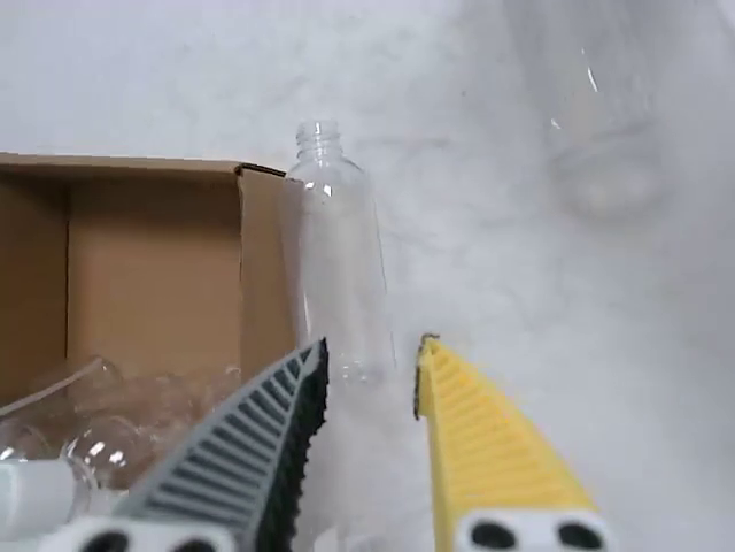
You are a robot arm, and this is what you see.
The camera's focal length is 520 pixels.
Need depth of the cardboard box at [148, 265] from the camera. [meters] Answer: 0.287 m
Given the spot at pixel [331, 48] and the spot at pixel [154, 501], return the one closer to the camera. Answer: the spot at pixel [154, 501]
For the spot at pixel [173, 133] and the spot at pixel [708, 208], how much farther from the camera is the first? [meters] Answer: 0.077 m
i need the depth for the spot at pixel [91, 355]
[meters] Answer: 0.299 m
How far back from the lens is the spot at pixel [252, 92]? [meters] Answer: 0.267 m
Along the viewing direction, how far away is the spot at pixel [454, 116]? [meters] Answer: 0.236 m
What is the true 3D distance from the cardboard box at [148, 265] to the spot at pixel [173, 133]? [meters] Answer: 0.073 m
